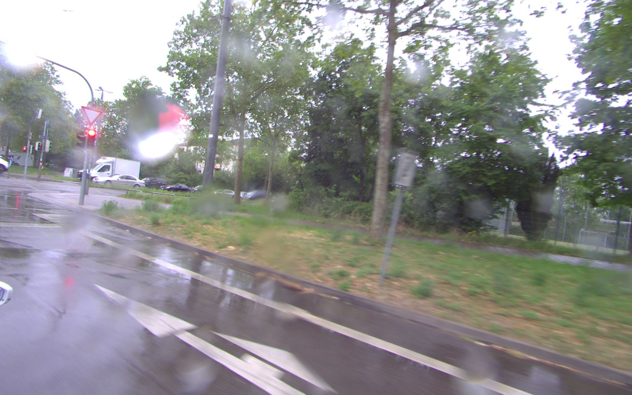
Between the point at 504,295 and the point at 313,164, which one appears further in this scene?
the point at 313,164

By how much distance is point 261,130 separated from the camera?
30787mm

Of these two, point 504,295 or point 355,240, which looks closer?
point 504,295

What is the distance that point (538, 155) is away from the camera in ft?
45.0

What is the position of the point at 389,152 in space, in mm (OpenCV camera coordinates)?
(1931, -1385, 8674)

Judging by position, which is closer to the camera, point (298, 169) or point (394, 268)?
point (394, 268)

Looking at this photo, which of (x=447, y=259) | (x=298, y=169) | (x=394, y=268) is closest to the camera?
(x=394, y=268)

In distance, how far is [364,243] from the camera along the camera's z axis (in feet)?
29.5

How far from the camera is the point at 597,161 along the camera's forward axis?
42.4 ft

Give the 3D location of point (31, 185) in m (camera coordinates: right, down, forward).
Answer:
(-17.91, -1.25, 20.32)

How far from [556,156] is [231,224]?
50.3ft

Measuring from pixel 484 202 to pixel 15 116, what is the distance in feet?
178

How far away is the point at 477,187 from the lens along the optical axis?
14.5m

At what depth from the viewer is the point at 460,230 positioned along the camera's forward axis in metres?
15.9

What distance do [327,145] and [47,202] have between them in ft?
44.8

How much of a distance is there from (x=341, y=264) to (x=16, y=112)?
173ft

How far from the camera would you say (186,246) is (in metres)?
8.13

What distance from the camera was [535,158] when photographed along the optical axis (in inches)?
526

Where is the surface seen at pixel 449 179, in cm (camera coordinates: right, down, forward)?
(594, -115, 1459)

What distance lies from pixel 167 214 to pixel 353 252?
6771 mm

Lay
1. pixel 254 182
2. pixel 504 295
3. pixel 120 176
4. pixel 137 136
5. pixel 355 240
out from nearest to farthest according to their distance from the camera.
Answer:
pixel 504 295 → pixel 355 240 → pixel 120 176 → pixel 137 136 → pixel 254 182

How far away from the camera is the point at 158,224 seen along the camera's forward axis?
994 centimetres

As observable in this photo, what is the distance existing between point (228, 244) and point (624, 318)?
7.82m
